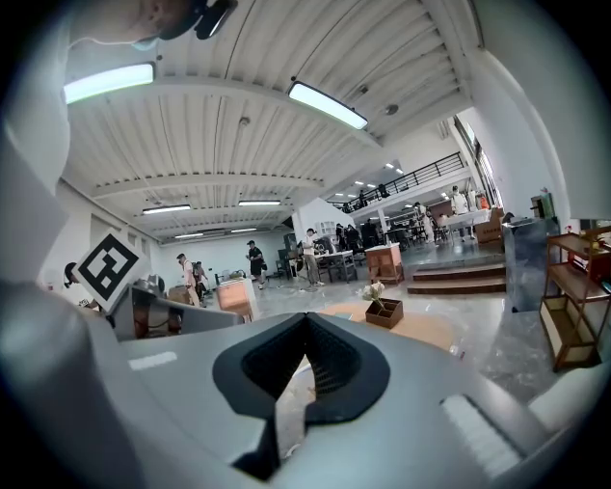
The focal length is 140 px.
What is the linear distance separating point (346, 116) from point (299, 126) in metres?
0.794

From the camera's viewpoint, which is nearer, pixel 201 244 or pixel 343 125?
pixel 343 125

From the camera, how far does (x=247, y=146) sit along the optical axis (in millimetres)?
2008

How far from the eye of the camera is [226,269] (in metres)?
4.634

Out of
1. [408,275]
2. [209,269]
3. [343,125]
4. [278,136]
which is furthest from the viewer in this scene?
[209,269]

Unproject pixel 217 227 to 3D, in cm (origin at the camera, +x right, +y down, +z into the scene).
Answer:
(-308.0, -60.0, 462.0)

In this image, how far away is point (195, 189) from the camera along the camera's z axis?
2720mm

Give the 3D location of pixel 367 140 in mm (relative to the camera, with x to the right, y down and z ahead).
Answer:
(1061, -1778, 2056)

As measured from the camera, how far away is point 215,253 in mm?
4595

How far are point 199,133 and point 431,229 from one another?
19.698ft

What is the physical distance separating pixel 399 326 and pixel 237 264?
198.77 inches

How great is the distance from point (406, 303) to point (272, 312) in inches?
87.11

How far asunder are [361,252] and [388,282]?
52.19 inches

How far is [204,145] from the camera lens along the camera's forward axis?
1.693m

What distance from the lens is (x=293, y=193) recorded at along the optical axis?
13.637 feet

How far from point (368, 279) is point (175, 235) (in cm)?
620.0

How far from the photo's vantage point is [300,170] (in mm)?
3046

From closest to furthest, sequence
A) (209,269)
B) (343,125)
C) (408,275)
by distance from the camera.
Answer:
(343,125) < (408,275) < (209,269)

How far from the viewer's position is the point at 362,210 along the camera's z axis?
479.8 centimetres

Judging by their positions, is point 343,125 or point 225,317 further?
point 343,125

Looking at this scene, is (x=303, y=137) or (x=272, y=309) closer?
(x=303, y=137)

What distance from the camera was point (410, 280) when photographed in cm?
232.3

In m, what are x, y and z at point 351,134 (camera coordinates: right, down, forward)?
(0.732, -1.759, 1.941)
